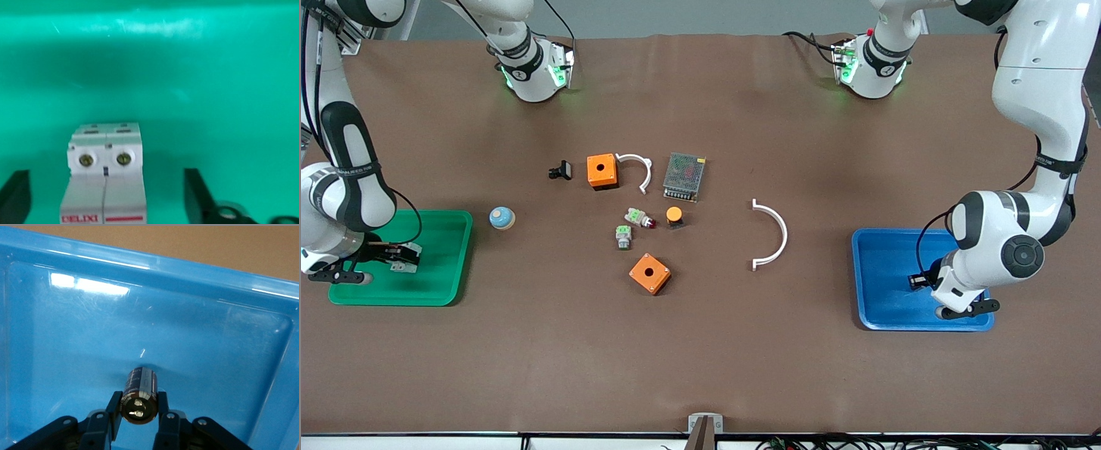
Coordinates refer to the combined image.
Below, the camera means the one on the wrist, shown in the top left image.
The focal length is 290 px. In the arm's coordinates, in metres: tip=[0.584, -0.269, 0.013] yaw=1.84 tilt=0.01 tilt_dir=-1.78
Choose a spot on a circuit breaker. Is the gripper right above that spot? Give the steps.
Circuit breaker: pixel (103, 186)
Going straight down, the gripper lands at: (106, 177)
Gap right in the picture ~ 0.001 m
Gap up in the picture ~ 0.010 m, ignoring height (the point only appears below the landing spot because of the viewpoint)
Picture right, in the arm's axes = (cos(yaw), sin(yaw)) = (cos(1.84), sin(1.84)) = (-0.266, 0.964)
Picture up, in the arm's axes = (-sin(yaw), cos(yaw)) = (-0.964, -0.266)
Move = gap right * picture right + gap up * picture up = 0.001 * (-0.266, 0.964) + 0.010 * (-0.964, -0.266) = (-0.010, -0.002) m
Target = tip + move = (0.584, -0.269) + (-0.010, -0.002) = (0.574, -0.271) m
Distance to move = sqrt((-0.010)**2 + (-0.002)**2) = 0.010 m
Lined up (within 0.02 m)? 0.010 < 0.02, so yes
